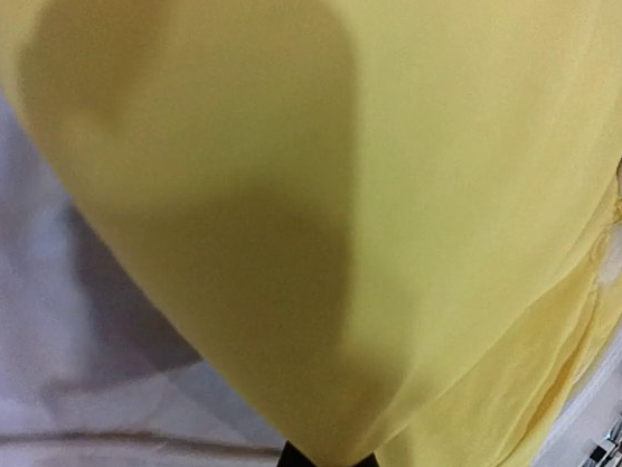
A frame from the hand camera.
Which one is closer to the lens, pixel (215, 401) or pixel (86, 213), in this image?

pixel (86, 213)

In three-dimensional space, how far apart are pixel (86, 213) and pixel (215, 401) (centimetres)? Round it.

around 7 cm

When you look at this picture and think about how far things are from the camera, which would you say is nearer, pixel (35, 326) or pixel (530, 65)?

pixel (35, 326)

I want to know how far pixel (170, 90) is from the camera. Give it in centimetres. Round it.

around 7 cm

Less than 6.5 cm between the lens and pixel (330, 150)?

nope

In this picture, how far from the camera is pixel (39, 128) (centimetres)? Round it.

around 7 cm

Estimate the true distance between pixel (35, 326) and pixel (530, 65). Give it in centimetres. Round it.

around 17 cm

